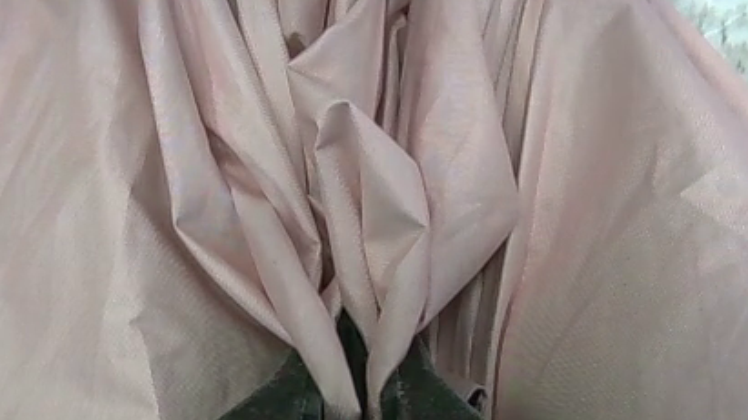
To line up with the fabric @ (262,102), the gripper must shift left.
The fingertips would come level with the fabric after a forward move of 1.1 cm.
